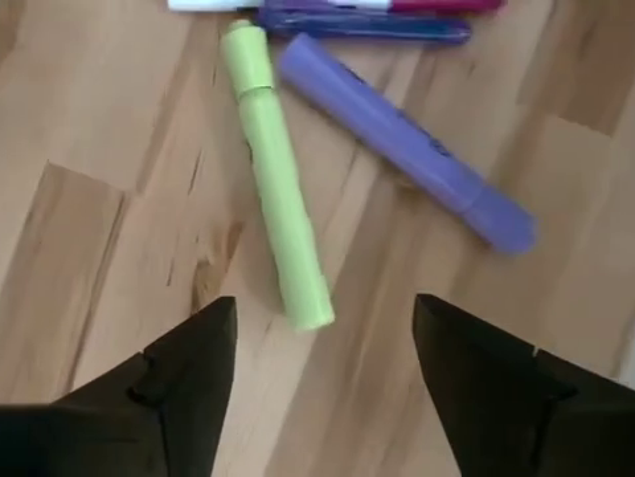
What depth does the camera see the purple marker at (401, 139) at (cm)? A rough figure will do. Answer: 17
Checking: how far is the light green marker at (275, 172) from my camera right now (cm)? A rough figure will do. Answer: 16
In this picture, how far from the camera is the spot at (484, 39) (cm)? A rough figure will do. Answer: 18
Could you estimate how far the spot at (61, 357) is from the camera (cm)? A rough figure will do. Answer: 17
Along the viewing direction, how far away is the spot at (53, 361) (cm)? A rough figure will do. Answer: 17
